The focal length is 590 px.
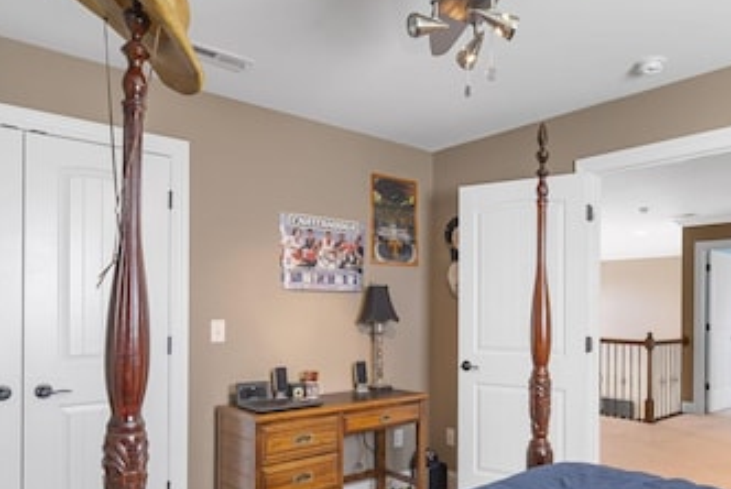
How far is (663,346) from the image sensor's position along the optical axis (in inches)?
262

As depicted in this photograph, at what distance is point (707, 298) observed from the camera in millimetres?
6600

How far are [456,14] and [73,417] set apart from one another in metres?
2.47

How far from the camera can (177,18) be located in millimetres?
1323

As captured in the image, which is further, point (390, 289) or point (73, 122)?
point (390, 289)

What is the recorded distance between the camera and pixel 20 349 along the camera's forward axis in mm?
2836

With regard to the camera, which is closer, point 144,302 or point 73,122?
point 144,302

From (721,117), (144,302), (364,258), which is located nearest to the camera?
(144,302)

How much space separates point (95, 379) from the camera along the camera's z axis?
2969mm

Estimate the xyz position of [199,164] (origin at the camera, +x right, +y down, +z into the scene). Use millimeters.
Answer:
(-849, -395, 3398)

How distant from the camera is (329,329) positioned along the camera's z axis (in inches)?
148

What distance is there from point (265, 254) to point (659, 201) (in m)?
4.06

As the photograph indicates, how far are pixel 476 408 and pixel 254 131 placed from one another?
2.09 meters

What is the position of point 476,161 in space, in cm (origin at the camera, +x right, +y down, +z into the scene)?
(79, -54, 405)

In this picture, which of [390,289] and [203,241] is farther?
[390,289]

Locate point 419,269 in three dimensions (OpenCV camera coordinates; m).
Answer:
(0.42, 0.20, 4.24)

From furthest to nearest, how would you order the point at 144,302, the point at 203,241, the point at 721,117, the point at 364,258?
1. the point at 364,258
2. the point at 203,241
3. the point at 721,117
4. the point at 144,302

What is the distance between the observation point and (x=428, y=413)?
149 inches

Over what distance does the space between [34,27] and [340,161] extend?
1674mm

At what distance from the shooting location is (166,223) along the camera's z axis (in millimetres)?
3249

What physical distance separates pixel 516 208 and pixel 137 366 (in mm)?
2633

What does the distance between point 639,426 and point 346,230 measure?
4.40m

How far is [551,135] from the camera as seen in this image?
3573 millimetres
